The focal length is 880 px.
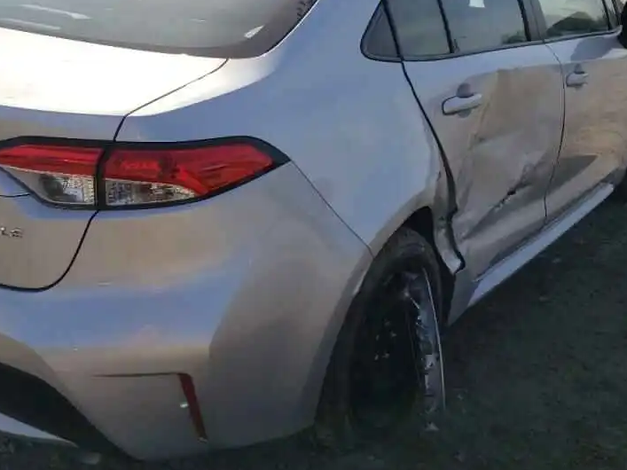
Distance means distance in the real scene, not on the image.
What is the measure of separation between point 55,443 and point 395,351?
1042 mm

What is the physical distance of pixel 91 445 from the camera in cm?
209

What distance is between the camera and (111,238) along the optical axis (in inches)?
75.2

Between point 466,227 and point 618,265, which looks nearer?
point 466,227

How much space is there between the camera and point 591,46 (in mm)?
3917

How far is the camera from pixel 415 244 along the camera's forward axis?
2.61 meters

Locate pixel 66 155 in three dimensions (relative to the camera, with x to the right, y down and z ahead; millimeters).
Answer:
(-540, -173, 1876)

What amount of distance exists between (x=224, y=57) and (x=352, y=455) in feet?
4.30

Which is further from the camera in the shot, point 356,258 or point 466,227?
point 466,227

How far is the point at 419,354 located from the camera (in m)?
2.77

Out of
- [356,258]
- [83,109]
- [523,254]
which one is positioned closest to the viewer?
[83,109]

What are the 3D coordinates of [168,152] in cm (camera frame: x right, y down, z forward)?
(-32, -18, 189)

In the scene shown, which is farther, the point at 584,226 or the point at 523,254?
the point at 584,226

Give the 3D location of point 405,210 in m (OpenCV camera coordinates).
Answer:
(0.26, -0.07, 2.48)

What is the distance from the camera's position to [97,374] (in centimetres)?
195

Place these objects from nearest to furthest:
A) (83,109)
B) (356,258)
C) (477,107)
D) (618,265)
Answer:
(83,109) < (356,258) < (477,107) < (618,265)

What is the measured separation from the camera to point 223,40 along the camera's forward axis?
2.29 m

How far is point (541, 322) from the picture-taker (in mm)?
3701

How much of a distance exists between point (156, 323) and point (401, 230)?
0.89m

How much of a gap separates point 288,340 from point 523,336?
1.66 metres

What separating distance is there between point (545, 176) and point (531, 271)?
733 mm

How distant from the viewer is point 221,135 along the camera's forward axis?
6.46 feet

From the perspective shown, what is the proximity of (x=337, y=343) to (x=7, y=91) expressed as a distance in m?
1.07
